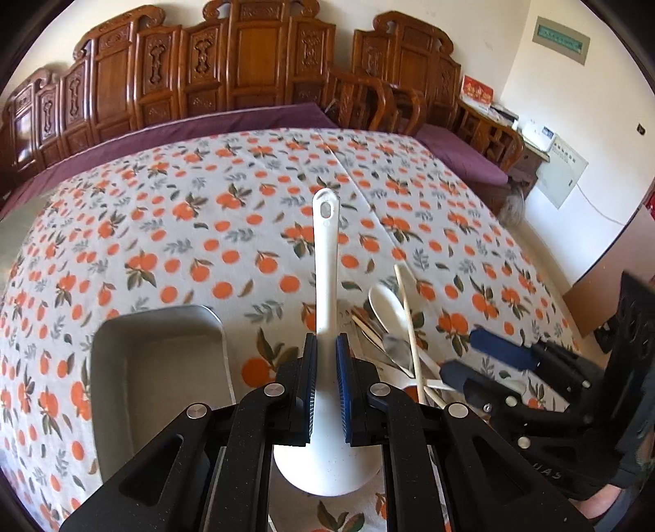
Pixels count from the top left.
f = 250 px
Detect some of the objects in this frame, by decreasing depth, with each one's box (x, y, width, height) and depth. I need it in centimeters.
purple seat cushion: [0, 103, 337, 117]; 86.7 cm
purple seat cushion: [416, 124, 92, 61]; 81.2 cm
wooden chopstick: [351, 311, 34, 41]; 23.8 cm
metal spoon: [383, 335, 63, 74]; 23.2 cm
gray metal tray: [90, 305, 145, 176]; 17.7 cm

